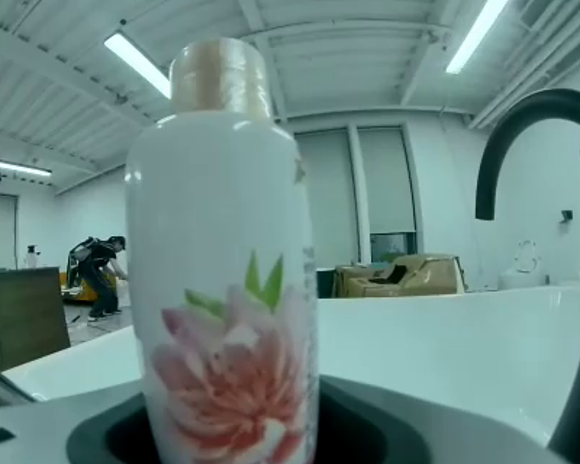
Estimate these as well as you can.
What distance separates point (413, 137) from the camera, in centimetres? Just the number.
327.7

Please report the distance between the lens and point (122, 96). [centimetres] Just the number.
189.1

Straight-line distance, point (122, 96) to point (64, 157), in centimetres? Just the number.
248.8

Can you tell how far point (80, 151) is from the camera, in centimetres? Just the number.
296.0

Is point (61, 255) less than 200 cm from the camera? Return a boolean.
False

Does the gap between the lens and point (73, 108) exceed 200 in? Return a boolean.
False

